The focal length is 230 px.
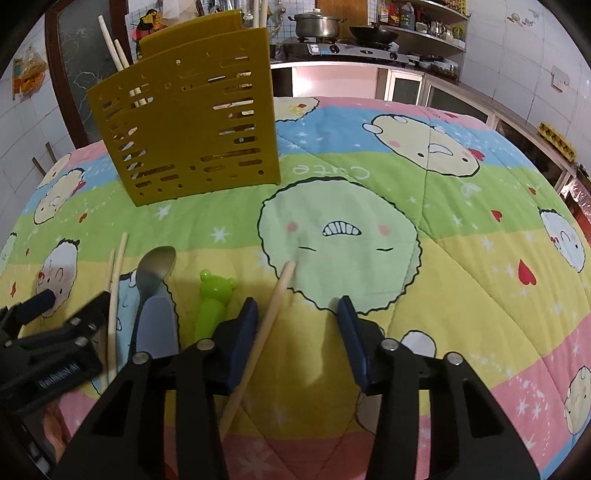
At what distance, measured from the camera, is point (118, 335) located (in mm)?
107

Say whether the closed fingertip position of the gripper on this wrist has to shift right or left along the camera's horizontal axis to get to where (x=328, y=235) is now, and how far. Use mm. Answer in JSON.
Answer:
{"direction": "right", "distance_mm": 20}

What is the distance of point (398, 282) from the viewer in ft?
0.42

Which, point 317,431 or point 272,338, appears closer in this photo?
point 317,431

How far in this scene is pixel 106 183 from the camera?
0.21 m

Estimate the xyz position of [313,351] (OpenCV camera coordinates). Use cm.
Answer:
(0.9, 5.5, 10.6)

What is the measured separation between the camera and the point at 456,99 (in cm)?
88.2

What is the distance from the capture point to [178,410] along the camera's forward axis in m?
0.04

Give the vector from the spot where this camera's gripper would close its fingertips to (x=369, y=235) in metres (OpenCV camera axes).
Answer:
(0.049, -0.041, 0.020)

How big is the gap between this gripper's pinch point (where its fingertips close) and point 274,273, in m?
0.02

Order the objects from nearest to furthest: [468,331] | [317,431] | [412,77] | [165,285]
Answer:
[317,431] → [468,331] → [165,285] → [412,77]

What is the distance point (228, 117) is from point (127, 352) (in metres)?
0.17

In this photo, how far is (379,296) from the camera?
0.12 meters

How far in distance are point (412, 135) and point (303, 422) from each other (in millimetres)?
307

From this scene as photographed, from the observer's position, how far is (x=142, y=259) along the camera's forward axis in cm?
14.0

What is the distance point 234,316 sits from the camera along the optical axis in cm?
11.9

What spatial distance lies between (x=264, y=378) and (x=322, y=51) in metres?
1.24

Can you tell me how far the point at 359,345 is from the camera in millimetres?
79

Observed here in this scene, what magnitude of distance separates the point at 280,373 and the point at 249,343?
2.5 centimetres

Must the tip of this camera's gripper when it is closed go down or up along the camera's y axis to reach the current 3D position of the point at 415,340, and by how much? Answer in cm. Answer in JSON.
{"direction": "down", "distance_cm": 1.8}

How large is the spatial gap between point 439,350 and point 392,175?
0.15m

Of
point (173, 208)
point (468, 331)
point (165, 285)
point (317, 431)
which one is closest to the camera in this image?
point (317, 431)

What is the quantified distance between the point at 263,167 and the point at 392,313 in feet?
0.47

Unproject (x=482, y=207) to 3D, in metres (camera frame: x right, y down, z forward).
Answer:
(0.175, -0.033, 0.159)

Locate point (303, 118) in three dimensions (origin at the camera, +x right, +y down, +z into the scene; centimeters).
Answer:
(1.0, -16.4, 27.0)

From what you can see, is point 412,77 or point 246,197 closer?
point 246,197

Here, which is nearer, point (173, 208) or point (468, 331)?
point (468, 331)
